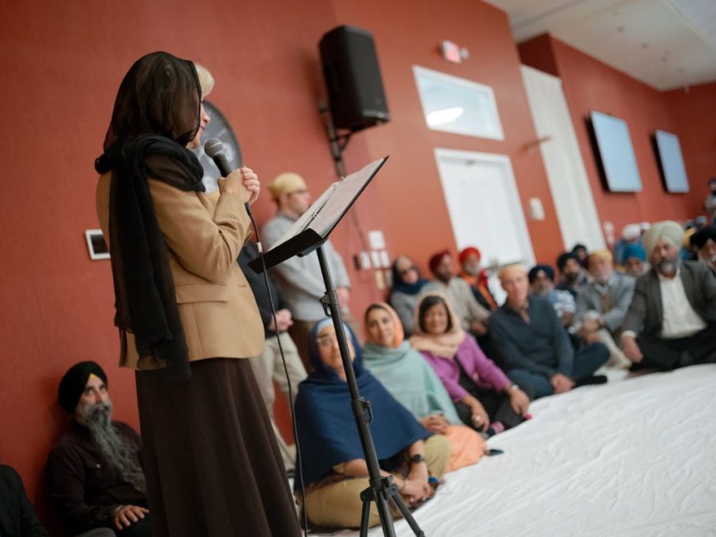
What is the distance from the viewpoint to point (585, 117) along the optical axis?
9.28m

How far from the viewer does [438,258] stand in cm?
539

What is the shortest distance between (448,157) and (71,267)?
12.5ft

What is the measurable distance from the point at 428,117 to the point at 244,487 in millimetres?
4923

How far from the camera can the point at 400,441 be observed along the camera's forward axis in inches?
110

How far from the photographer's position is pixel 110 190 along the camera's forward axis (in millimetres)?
1491

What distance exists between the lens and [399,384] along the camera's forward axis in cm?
348

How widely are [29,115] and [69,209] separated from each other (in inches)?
16.8

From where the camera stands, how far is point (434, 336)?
3.98 metres

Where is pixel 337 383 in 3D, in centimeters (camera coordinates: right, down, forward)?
(-8, 46, 280)

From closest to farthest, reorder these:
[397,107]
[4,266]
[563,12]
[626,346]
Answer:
[4,266] < [626,346] < [397,107] < [563,12]

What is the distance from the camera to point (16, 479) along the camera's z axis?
2398 millimetres

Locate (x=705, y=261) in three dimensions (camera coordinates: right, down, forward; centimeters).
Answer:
(224, -5, 453)

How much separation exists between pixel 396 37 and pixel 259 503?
4840mm

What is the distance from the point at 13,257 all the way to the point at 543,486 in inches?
86.7

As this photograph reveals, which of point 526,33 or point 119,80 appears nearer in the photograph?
point 119,80

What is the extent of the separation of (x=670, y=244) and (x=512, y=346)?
113 cm

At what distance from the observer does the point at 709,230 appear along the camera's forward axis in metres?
4.56

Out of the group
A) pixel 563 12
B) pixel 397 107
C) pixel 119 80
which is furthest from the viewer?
pixel 563 12

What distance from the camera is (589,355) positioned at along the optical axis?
4.45m

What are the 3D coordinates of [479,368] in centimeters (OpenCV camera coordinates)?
(69, 57, 397)

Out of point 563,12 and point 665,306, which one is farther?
point 563,12

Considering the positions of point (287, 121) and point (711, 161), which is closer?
point (287, 121)
